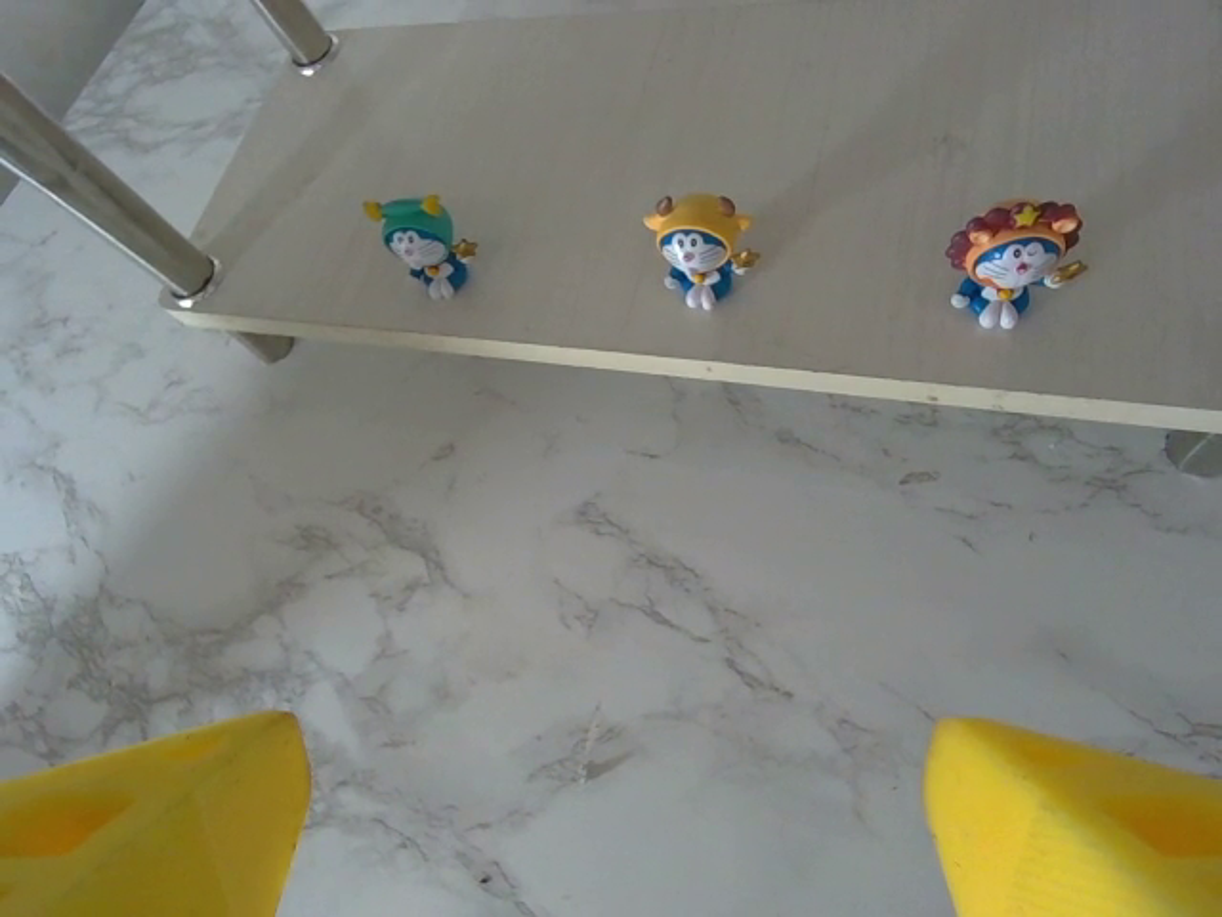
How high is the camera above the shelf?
25.2 centimeters
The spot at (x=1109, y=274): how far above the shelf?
0.0 centimeters
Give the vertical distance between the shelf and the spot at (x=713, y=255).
2.8 centimeters
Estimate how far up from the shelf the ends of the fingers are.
15.5 centimeters
